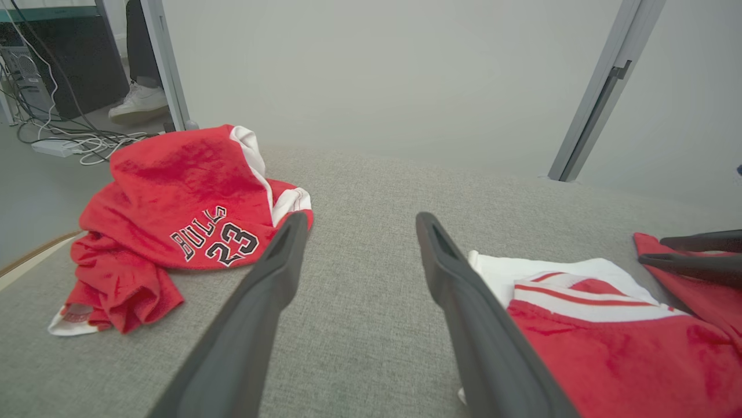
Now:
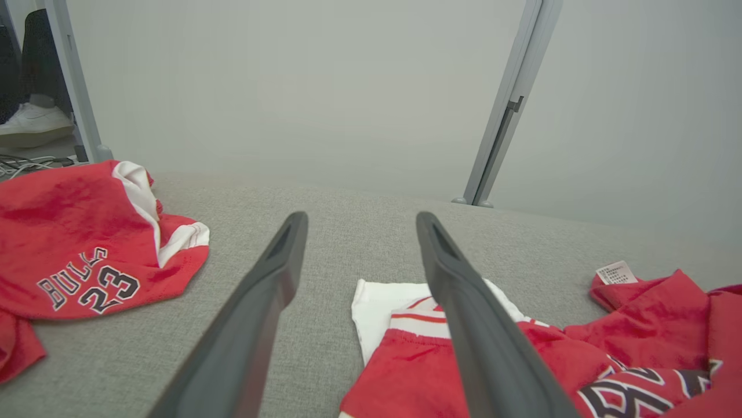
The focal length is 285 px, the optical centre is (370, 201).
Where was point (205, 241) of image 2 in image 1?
[308, 206]
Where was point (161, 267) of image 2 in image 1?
[274, 226]
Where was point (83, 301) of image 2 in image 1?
[209, 254]
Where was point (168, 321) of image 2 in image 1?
hidden
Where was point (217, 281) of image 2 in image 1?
[325, 243]
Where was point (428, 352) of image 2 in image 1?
[565, 331]
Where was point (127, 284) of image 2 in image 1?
[248, 241]
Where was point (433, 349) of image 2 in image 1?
[571, 329]
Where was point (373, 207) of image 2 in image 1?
[464, 180]
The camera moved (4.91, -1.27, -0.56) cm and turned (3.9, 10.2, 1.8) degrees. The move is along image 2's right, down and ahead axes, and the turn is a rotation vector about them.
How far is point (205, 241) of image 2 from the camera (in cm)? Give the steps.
Match in image 1: (308, 206)
Lens distortion: small
With the camera's turn undone = (308, 206) rotated by (-3.9, -10.2, -1.8) degrees = (252, 229)
Shift in x = 252 - 205 = 47 px
Pixels from centre = 252 - 370 = -118 px
Depth = (focal length · move right - pixels from centre · move ahead) / shift = (285 · 4.91 - (-118) · (-0.56)) / 47 = (1399.35 - 66.08) / 47 = 1333.27 / 47 = 28.4 cm
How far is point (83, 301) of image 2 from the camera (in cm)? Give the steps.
Match in image 1: (209, 254)
Lens distortion: too large to triangulate
Estimated depth ≈ 19.5 cm
